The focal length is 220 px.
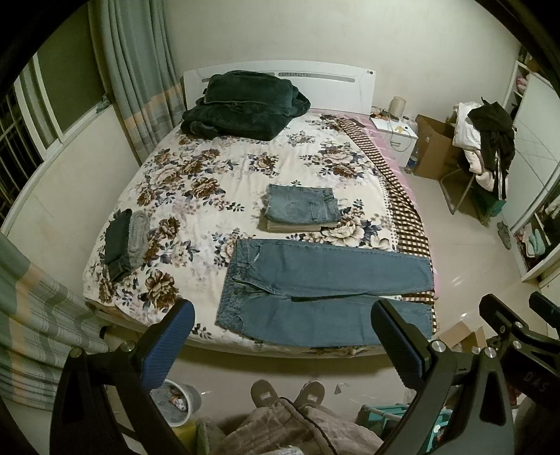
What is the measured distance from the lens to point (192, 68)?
1248mm

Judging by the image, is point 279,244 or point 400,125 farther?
point 400,125

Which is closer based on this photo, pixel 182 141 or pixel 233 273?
pixel 233 273

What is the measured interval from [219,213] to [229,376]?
2.847ft

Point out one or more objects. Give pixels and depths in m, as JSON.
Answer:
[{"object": "dark green blanket", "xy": [244, 104], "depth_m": 1.114}, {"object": "floral bed", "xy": [196, 182], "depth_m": 0.970}]

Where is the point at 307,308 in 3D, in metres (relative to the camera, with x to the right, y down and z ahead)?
(0.083, 0.234, 0.677)

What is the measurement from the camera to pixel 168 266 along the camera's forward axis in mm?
739

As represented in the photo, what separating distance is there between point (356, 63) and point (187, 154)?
147.3 centimetres

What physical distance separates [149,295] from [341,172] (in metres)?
1.027

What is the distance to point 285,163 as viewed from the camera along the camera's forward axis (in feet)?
3.475

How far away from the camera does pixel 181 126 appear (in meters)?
1.215

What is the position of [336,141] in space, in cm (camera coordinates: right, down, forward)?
(33.1, -59.2, 120.0)

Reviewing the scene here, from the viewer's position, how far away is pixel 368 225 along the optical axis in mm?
827

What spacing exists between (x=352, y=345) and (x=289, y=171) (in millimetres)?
817

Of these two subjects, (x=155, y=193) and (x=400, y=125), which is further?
(x=400, y=125)

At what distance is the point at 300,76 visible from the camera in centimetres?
132.7

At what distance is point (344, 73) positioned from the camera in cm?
128.2

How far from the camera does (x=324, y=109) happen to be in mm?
1523
